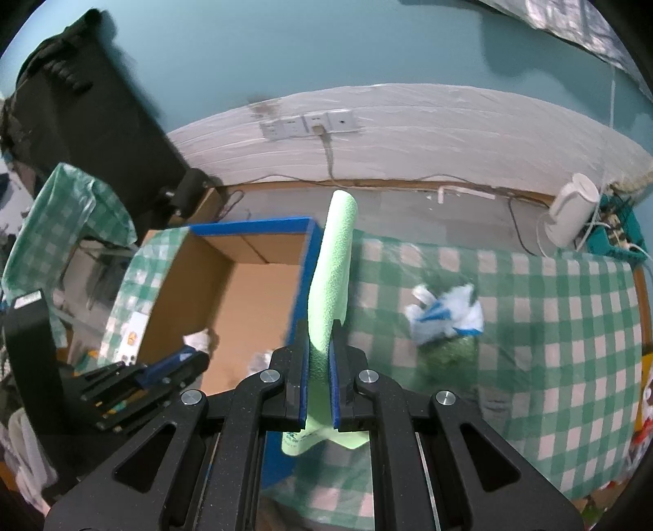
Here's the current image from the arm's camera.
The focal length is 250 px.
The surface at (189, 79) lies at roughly 24.9 inches from the camera.
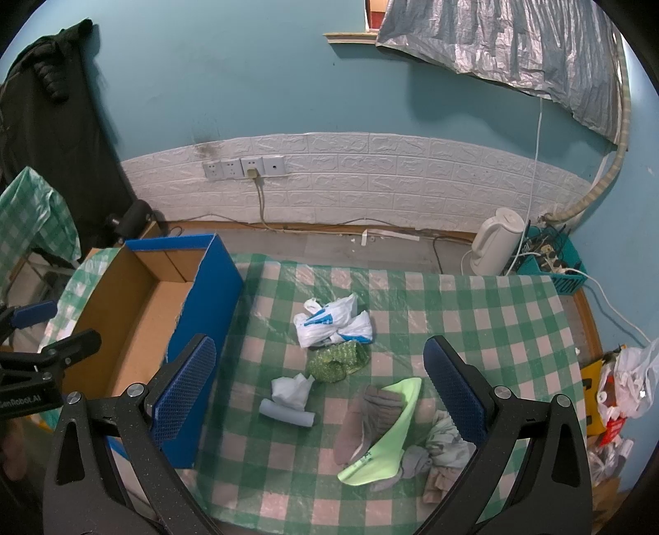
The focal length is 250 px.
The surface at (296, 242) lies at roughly 39.5 inches from the camera.
